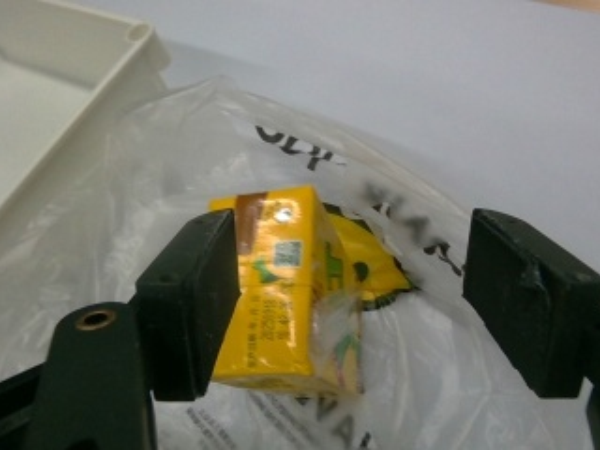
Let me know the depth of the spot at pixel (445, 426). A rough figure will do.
7 inches

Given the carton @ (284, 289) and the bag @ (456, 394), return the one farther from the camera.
the bag

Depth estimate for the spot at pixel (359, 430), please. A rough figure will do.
8 inches

